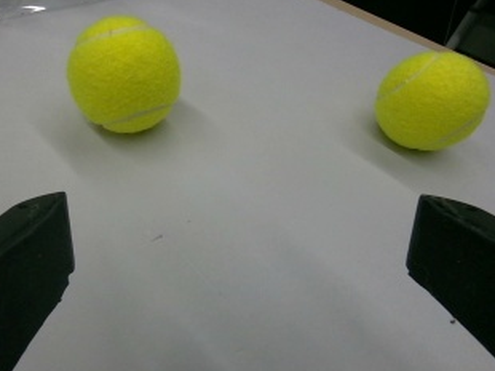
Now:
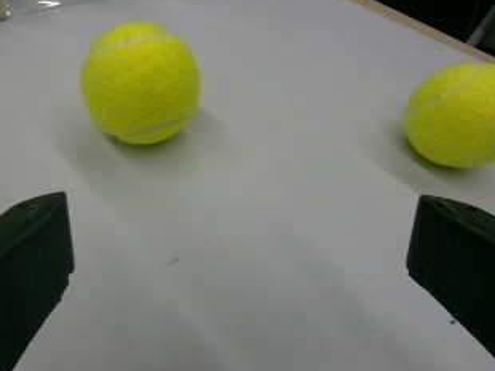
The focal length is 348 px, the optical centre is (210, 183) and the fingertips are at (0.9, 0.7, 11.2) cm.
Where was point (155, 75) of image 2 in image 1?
[137, 64]
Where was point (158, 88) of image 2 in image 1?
[141, 76]
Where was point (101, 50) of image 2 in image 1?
[86, 42]
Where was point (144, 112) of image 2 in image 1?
[127, 99]
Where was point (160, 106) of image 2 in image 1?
[142, 93]
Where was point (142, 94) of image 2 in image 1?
[125, 81]
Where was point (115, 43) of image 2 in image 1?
[99, 36]
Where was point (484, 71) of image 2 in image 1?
[443, 58]
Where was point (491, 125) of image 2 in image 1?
[450, 107]
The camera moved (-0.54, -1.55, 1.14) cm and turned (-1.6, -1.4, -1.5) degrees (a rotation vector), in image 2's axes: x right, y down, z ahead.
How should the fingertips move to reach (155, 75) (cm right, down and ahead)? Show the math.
In image 1: (137, 64)
Lens distortion: small
Corrected for the turn = (137, 64) rotated by (1.6, 1.4, 1.5) degrees = (148, 52)
Disparity in y = 52 − 75 = -23 px
Pixels from centre = 52 − 183 = -131 px
Depth = (focal length × move down − pixels from centre × move ahead) ÷ disparity = (348 × (-1.55) − (-131) × 1.14) ÷ (-23) = (-539.4 − (-149.34)) ÷ (-23) = -390.06 ÷ (-23) = 17.0 cm
Right of the camera = (x − centre x) × depth ÷ focal length = (155 − 210) × 17.0 ÷ 348 = -2.7 cm
Down from the camera = (y − centre y) × depth ÷ focal length = (75 − 183) × 17.0 ÷ 348 = -5.3 cm
From the fingertips = (right, down, depth) − fingertips = (-2.7, -5.3, 17.0) − (0.9, 0.7, 11.2) = (-3.6, -6.0, 5.8) cm
Between the fingers? no
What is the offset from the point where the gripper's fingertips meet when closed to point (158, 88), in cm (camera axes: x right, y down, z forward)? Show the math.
In image 1: (141, 76)
Lens distortion: small
Corrected for the turn = (141, 76) rotated by (1.6, 1.4, 1.5) degrees = (152, 64)
Disparity in y = 64 − 88 = -24 px
Pixels from centre = 64 − 183 = -119 px
Depth = (focal length × move down − pixels from centre × move ahead) ÷ disparity = (348 × (-1.55) − (-119) × 1.14) ÷ (-24) = (-539.4 − (-135.66)) ÷ (-24) = -403.74 ÷ (-24) = 16.8 cm
Right of the camera = (x − centre x) × depth ÷ focal length = (158 − 210) × 16.8 ÷ 348 = -2.5 cm
Down from the camera = (y − centre y) × depth ÷ focal length = (88 − 183) × 16.8 ÷ 348 = -4.6 cm
From the fingertips = (right, down, depth) − fingertips = (-2.5, -4.6, 16.8) − (0.9, 0.7, 11.2) = (-3.4, -5.3, 5.6) cm
Between the fingers? no
